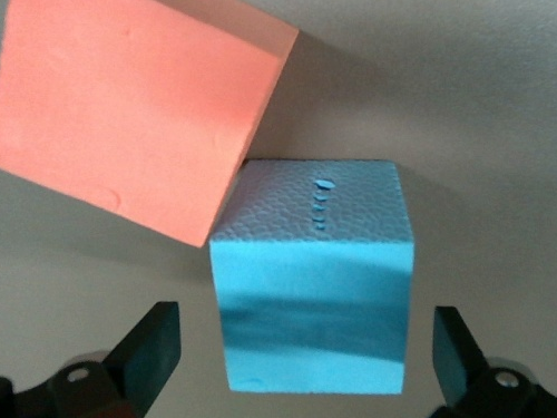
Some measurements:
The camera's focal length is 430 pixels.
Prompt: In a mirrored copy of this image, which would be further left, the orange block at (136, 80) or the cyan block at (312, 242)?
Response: the cyan block

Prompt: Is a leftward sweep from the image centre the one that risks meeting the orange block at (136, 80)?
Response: yes

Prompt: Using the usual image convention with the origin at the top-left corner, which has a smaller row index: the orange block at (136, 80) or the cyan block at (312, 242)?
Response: the orange block

